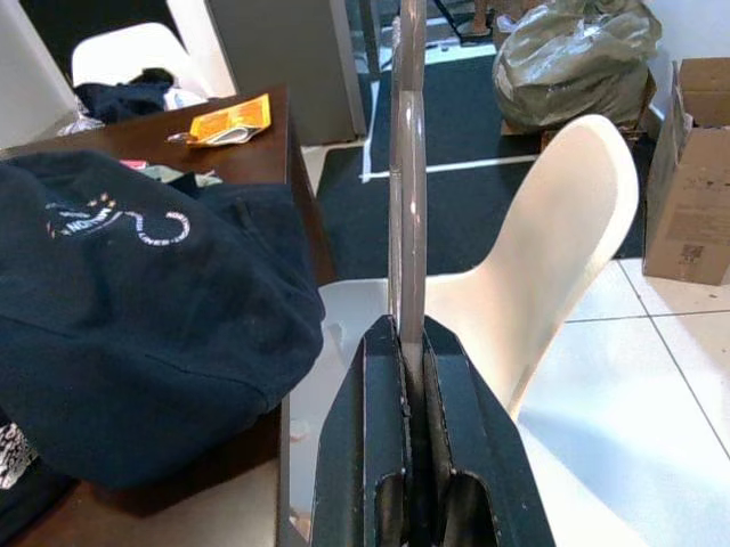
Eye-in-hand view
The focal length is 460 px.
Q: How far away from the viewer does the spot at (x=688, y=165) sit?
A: roughly 99.4 cm
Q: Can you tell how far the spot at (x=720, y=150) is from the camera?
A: roughly 94.4 cm
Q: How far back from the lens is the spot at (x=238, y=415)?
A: roughly 23.7 cm
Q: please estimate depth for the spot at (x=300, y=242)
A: roughly 41.8 cm
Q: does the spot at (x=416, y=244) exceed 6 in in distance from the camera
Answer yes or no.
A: no
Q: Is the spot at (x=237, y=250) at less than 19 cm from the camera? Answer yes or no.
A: no
